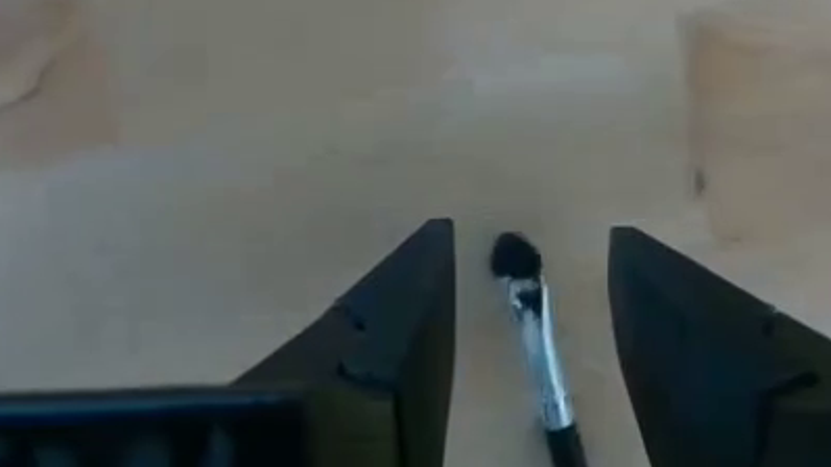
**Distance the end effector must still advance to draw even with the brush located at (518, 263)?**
0.5 in

